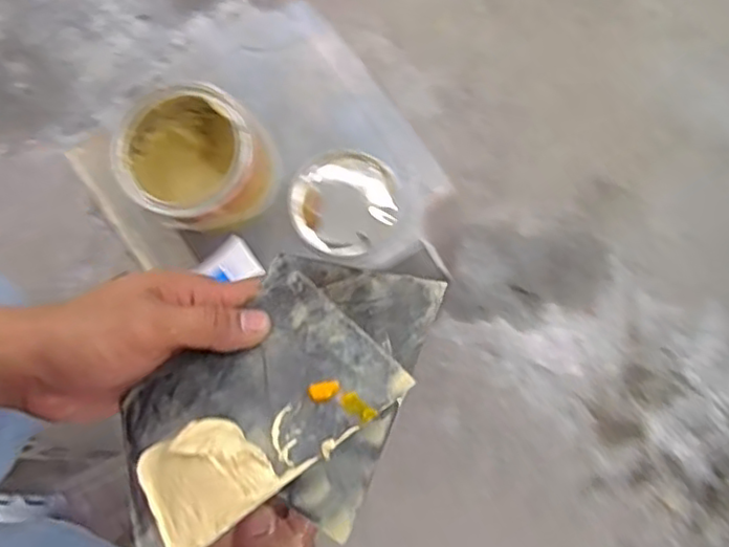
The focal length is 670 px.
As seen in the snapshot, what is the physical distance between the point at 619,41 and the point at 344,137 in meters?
0.709

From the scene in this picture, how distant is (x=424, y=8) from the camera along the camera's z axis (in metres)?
1.445

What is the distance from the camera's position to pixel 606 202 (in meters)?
1.342

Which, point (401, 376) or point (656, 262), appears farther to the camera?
point (656, 262)

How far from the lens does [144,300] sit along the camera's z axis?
1.091 ft

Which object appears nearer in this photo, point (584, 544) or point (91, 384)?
point (91, 384)

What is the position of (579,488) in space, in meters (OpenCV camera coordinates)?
(0.415, 0.410, 1.301)

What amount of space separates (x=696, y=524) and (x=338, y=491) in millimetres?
1176

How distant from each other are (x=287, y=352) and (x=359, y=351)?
4.0 cm

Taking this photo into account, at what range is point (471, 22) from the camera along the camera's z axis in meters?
1.419

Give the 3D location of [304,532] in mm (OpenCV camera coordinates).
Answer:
(-37, 163, 447)

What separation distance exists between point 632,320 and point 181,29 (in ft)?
3.726

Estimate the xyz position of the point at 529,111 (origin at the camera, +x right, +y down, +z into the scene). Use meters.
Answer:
(0.347, -0.339, 1.360)

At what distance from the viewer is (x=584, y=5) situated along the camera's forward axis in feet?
4.460

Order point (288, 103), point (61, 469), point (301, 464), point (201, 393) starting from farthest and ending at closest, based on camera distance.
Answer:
point (61, 469) > point (288, 103) > point (201, 393) > point (301, 464)

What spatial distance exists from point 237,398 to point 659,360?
3.927ft

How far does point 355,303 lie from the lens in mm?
378

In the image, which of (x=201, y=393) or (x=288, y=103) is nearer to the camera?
(x=201, y=393)

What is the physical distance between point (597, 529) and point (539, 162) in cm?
72.1

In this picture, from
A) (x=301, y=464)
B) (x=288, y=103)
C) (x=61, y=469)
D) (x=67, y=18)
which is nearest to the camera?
(x=301, y=464)

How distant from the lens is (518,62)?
138.2 centimetres

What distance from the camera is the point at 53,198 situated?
1.434 metres

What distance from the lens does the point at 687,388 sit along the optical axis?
51.92 inches
